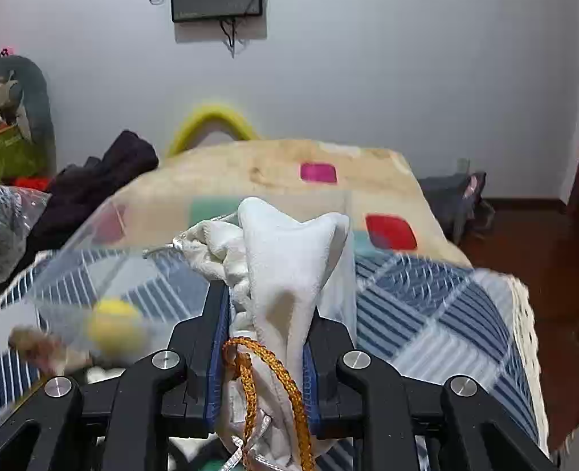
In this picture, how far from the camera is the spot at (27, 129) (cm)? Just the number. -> 131
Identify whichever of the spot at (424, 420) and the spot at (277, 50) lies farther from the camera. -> spot at (277, 50)
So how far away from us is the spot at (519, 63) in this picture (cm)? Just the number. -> 138
